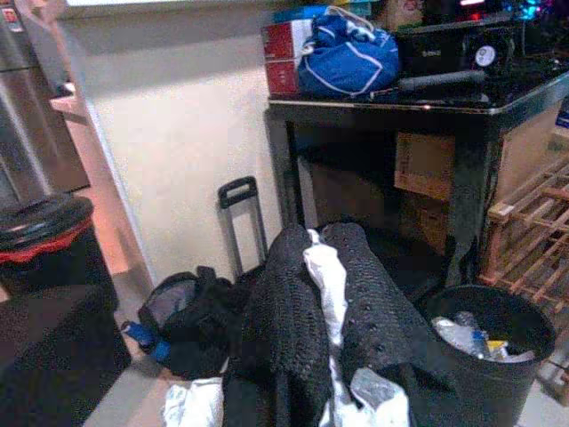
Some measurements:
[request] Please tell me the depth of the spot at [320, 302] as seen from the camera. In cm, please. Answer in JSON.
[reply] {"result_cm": 6.4}
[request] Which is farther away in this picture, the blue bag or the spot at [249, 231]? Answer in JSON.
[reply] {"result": "spot at [249, 231]"}
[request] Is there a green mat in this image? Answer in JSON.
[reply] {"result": false}
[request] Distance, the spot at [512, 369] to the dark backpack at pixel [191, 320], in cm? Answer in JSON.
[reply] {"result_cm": 69.4}
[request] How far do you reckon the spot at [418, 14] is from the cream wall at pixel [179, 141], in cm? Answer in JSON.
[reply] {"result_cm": 95.7}
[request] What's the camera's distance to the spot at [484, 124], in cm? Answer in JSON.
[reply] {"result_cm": 69.2}
